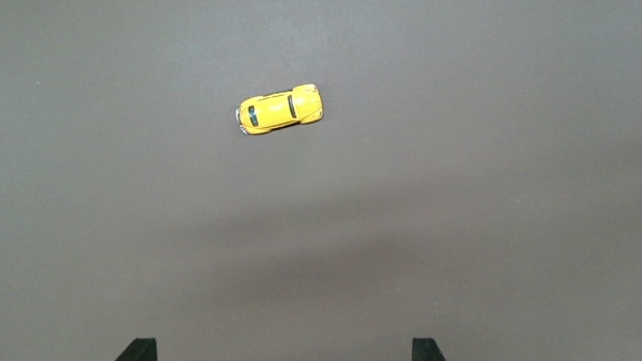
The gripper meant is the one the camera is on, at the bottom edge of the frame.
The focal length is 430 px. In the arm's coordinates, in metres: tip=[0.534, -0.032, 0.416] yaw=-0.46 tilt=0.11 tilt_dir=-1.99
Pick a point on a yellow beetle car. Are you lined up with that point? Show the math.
Yellow beetle car: pixel (266, 113)
Spot straight below the gripper: (304, 166)
Offset right in the picture: about -0.045 m
Offset up in the picture: about 0.073 m
Picture right, in the arm's axes = (cos(yaw), sin(yaw)) = (cos(-0.46), sin(-0.46)) = (0.896, -0.444)
Picture up, in the arm's axes = (-sin(yaw), cos(yaw)) = (0.444, 0.896)
Move = offset right * picture right + offset up * picture up = -0.045 * (0.896, -0.444) + 0.073 * (0.444, 0.896) = (-0.008, 0.085) m
Target = tip + move = (0.534, -0.032) + (-0.008, 0.085) = (0.526, 0.053) m
Distance to move = sqrt((-0.008)^2 + 0.085^2) = 0.085 m
Lined up (within 0.02 m)? 0.085 >= 0.02, so no
